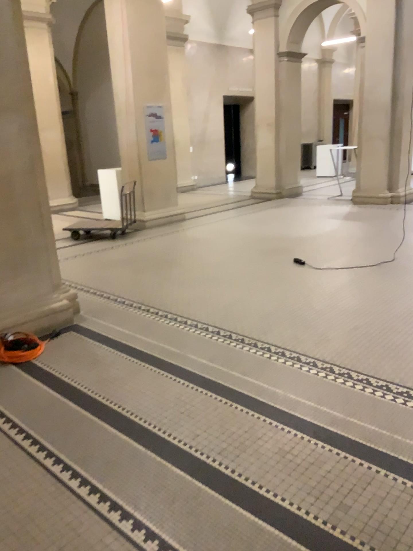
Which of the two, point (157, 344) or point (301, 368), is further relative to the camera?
point (157, 344)

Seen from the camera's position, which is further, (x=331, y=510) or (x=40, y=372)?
(x=40, y=372)

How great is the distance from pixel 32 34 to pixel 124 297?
9.01 feet

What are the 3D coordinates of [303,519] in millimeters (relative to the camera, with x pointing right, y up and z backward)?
(400, -1020, -1891)

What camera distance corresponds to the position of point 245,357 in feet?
10.8

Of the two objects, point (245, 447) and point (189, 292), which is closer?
point (245, 447)

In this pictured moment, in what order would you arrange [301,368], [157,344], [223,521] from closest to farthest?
[223,521], [301,368], [157,344]

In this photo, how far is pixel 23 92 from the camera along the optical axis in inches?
141

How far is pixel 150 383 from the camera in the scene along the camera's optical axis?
119 inches

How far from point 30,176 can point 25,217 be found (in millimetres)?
334

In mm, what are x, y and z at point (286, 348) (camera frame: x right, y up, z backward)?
(592, -582, -3398)

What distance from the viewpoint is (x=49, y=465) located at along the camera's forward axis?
2.30m

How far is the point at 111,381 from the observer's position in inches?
121

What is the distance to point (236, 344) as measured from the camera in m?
3.51

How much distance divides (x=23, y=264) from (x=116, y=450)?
2017mm

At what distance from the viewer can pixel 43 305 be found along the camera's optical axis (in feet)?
12.8

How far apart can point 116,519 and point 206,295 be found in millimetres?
2779

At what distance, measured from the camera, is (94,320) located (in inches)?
162

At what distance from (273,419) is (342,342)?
1138mm

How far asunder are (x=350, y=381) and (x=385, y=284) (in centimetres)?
201

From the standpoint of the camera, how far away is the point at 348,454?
2260 mm

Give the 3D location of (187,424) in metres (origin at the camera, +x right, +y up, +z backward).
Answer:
(-0.10, -0.86, -2.56)

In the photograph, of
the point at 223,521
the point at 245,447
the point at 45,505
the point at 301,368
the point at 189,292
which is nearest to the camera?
the point at 223,521
